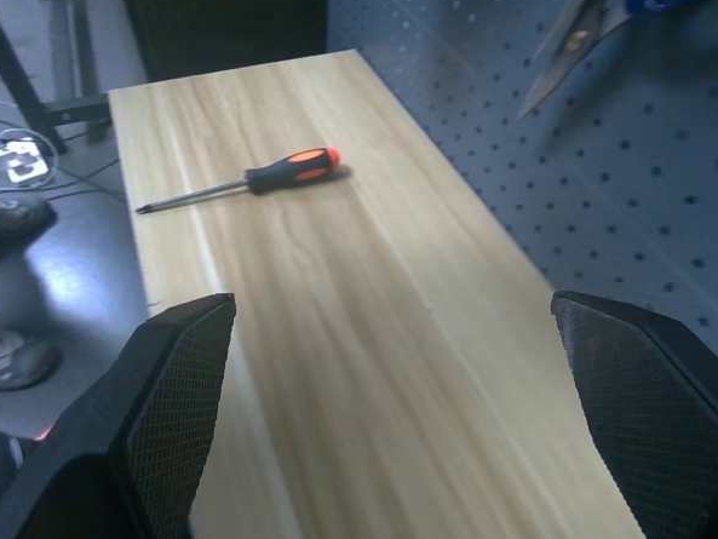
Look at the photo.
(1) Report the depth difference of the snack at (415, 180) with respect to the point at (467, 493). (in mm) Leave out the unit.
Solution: no snack in this image
(2) Locate a screwdriver and estimate the distance from the camera (mm).
Solution: (254, 182), 433 mm
